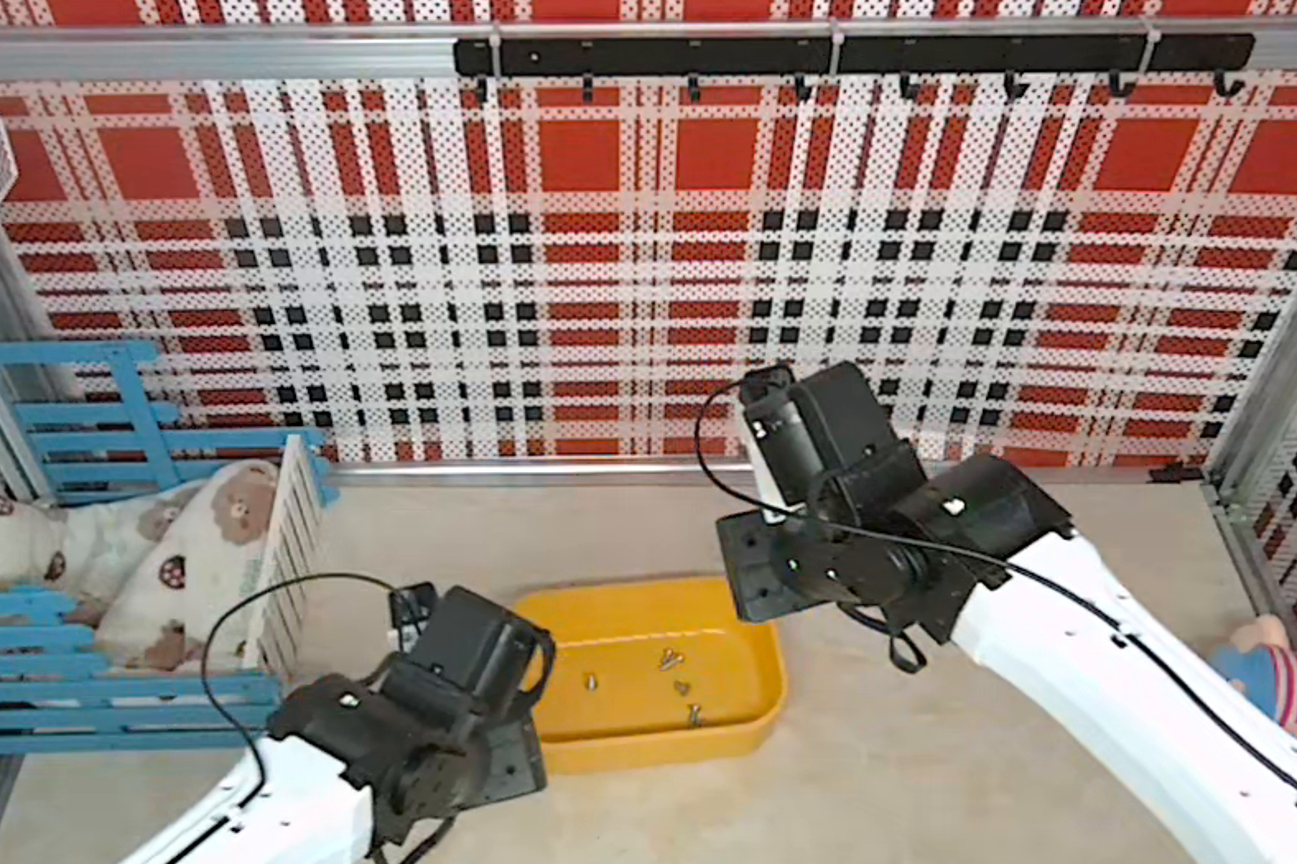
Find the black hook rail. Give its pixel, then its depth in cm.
(1121, 55), 90.5 cm
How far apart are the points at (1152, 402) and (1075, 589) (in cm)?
78.2
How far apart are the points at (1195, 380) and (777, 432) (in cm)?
76.3
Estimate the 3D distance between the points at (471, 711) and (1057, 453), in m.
0.86
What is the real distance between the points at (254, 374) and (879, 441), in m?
0.79
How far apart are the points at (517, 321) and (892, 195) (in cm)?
36.5
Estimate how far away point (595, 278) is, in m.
1.12
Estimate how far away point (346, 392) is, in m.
1.23
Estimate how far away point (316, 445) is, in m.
1.28
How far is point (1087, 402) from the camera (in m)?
1.23
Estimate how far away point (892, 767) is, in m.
1.02
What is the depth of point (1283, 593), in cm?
120.2
